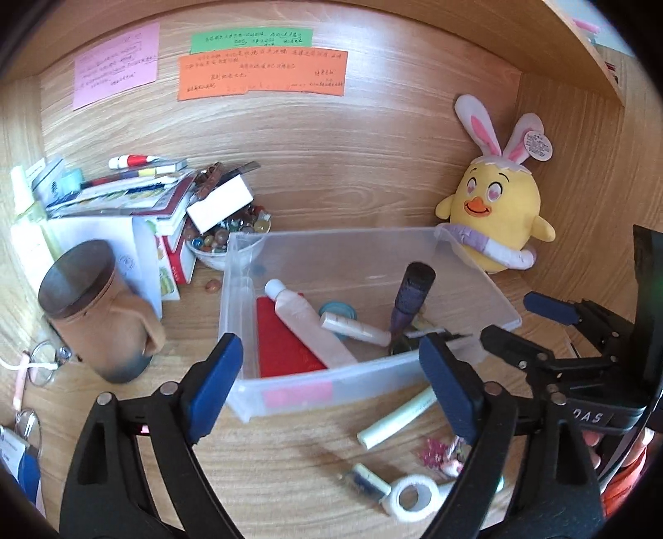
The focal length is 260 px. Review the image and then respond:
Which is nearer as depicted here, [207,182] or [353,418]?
[353,418]

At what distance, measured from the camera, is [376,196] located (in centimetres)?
38.2

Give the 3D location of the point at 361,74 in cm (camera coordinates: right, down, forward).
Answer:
(3.9, -24.8, 25.6)

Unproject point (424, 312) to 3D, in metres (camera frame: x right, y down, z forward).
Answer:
(0.111, 0.053, 0.287)

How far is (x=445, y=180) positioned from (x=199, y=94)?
0.396 meters

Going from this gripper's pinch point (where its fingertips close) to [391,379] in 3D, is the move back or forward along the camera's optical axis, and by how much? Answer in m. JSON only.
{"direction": "forward", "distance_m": 0.050}

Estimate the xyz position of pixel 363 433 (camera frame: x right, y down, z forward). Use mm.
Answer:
(25, 129, 167)

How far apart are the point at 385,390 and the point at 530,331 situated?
0.245 meters

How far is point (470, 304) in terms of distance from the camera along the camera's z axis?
0.847 ft

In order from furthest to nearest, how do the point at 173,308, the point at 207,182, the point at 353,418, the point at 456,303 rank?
the point at 456,303
the point at 173,308
the point at 207,182
the point at 353,418

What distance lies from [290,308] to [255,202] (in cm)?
17.6

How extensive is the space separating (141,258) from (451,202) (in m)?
0.443

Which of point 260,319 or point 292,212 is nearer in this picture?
point 260,319

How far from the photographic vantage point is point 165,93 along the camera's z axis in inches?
8.12

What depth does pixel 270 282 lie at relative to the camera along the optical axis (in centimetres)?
27.1

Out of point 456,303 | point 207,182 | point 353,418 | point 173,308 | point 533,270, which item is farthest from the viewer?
point 533,270

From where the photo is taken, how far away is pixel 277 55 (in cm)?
21.8

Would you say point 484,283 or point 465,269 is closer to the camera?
point 484,283

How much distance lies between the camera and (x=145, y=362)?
0.610ft

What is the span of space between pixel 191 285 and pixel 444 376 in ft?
0.978

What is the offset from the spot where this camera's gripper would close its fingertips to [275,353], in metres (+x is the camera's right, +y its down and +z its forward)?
(-0.047, 0.038, 0.075)

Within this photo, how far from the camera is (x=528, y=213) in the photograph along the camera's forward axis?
0.267m

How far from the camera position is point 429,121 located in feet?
1.033

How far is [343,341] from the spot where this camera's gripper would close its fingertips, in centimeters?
11.9

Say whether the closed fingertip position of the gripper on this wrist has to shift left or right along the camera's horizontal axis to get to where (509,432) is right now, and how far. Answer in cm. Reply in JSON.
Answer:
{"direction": "right", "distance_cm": 5.0}

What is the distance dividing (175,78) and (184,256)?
0.225 m

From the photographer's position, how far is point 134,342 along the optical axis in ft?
0.551
